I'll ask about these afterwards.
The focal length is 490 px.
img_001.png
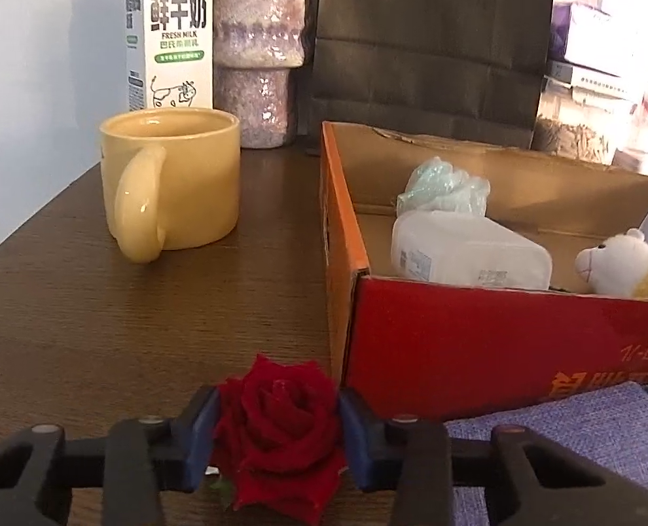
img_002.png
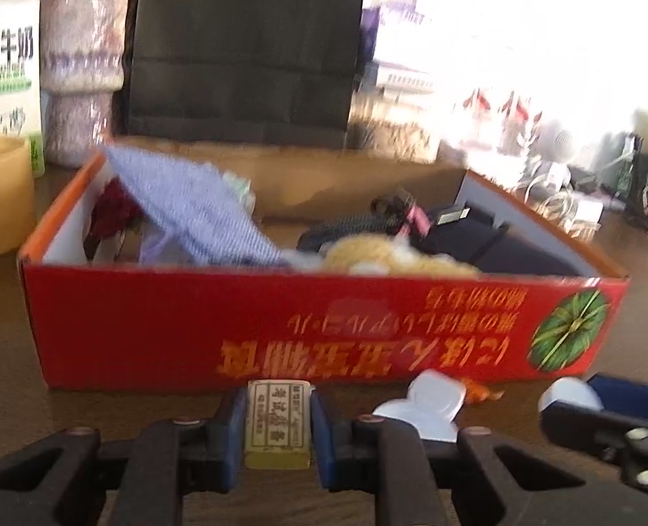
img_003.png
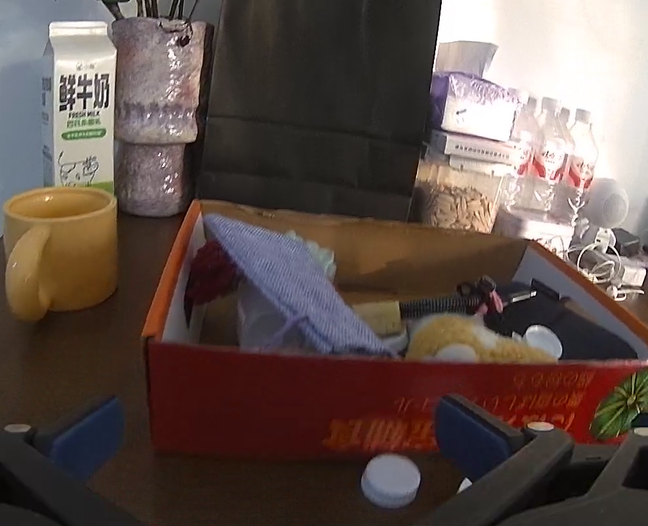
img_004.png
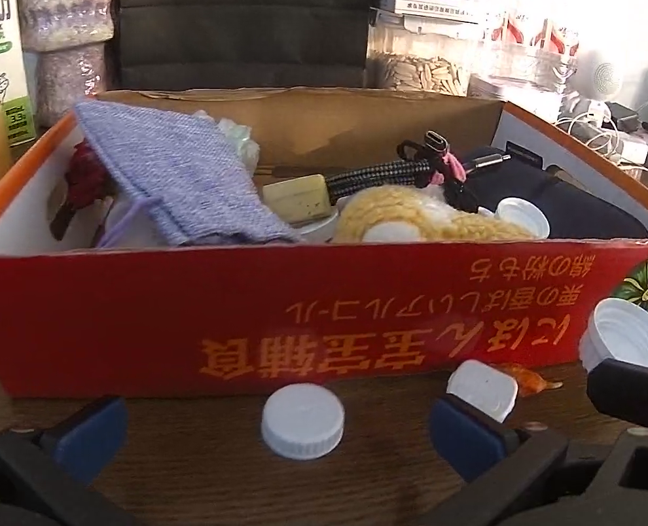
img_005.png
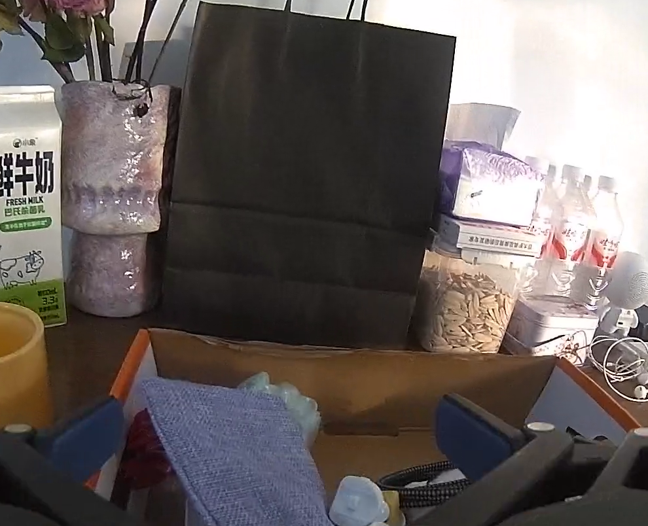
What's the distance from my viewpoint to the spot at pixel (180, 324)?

486 millimetres

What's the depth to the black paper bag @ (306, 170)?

464 millimetres

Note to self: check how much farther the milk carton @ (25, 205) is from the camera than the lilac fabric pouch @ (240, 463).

183 millimetres

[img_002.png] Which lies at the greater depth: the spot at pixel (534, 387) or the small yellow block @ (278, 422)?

the spot at pixel (534, 387)

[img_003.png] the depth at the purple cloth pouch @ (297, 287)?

279 millimetres

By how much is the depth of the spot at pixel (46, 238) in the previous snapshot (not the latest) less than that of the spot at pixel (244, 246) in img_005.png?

268 millimetres

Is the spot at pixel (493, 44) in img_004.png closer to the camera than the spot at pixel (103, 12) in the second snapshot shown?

no

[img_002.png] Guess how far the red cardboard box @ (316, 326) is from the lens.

219 millimetres

